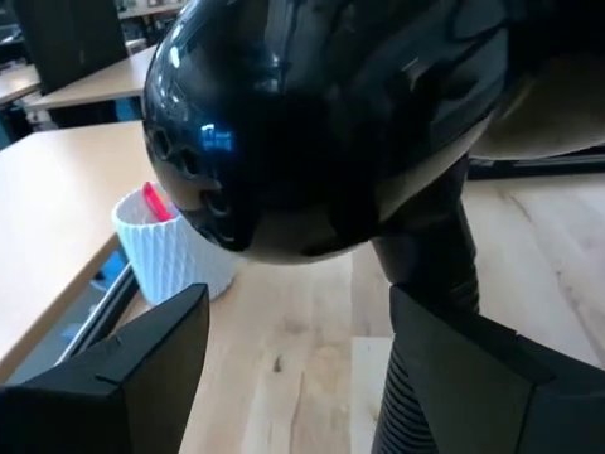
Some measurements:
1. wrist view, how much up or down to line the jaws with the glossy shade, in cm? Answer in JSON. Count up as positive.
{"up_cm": 5.2}
